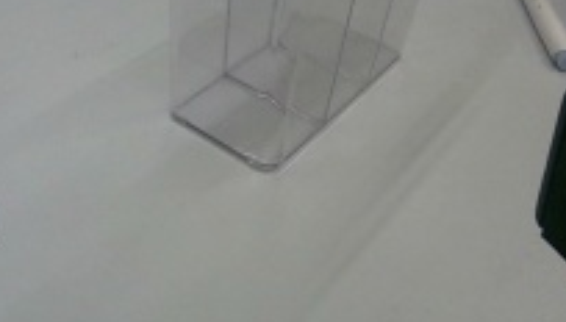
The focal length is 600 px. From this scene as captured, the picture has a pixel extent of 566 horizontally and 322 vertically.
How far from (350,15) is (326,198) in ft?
0.247

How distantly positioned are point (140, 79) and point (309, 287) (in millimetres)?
142

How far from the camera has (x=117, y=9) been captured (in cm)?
34.4

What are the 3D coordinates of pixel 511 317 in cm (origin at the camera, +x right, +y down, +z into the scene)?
(7.9, 5.5, 22.2)

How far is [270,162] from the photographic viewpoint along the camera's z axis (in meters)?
0.258

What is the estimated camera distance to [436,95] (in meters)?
0.316

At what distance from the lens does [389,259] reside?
0.770 feet

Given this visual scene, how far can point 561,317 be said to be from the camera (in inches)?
8.87

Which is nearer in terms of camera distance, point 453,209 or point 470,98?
point 453,209

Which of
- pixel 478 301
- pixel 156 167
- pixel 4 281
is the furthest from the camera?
pixel 156 167

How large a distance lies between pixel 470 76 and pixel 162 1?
0.595 ft

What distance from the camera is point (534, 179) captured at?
279 millimetres

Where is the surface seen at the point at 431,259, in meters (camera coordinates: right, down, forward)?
(0.055, 0.037, 0.237)

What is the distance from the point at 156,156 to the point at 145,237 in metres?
0.045

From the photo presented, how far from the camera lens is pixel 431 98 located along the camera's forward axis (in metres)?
0.314

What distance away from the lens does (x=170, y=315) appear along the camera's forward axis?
0.204 metres

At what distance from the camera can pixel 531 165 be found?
0.934ft

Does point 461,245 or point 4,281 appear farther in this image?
point 461,245

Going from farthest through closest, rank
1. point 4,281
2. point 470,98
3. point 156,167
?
point 470,98 → point 156,167 → point 4,281

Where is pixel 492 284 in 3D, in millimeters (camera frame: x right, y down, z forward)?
(76, 45, 232)

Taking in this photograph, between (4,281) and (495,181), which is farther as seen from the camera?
(495,181)

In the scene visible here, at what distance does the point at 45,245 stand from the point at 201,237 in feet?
0.191

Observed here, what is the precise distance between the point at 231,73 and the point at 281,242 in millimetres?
69
